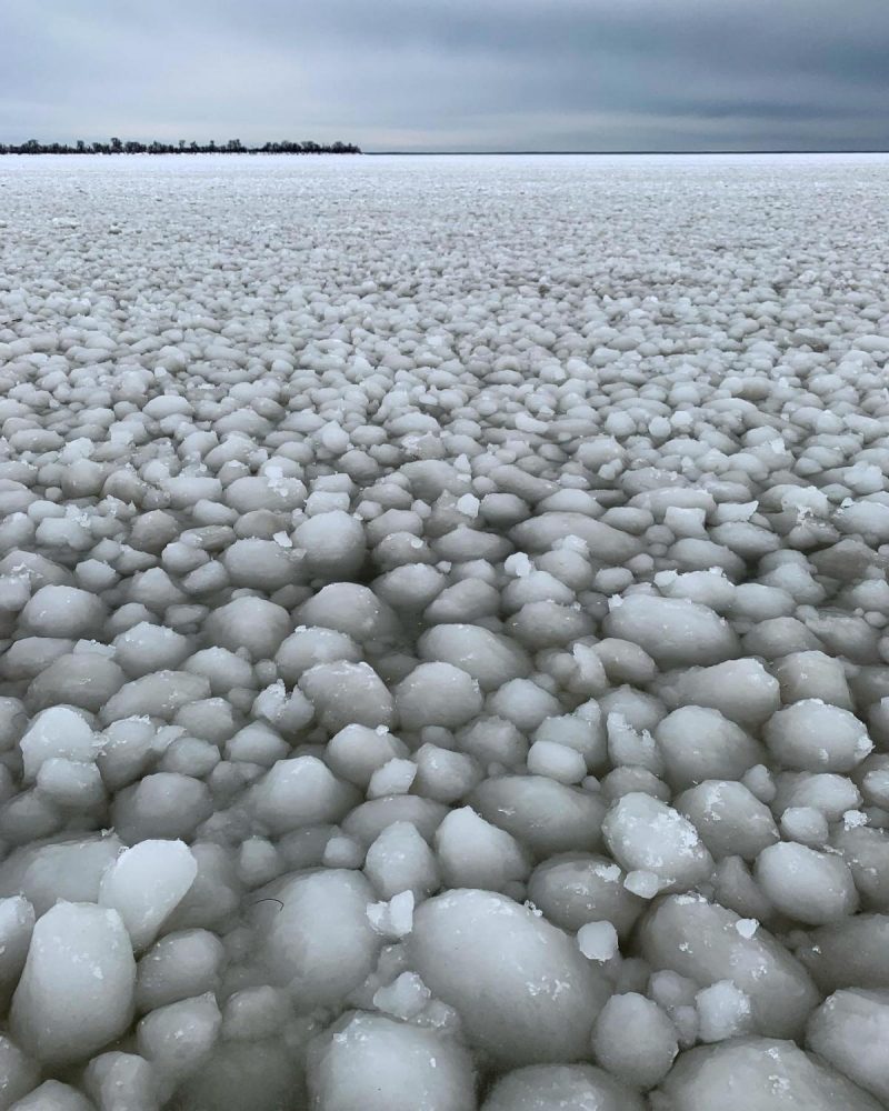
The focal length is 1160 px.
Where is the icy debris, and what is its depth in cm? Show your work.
Location: (506, 976)
Edges: (419, 907), (588, 1040)
Apparent size = √((588 − 419)² + (1040 − 907)²) = 215 px
True size ≈ 34.0 cm
Depth = focal length × true size ÷ apparent size = 1160 × 34.0 ÷ 215 = 183.4 cm
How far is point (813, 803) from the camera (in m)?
2.174
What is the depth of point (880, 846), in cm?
207.6
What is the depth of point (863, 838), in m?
2.093
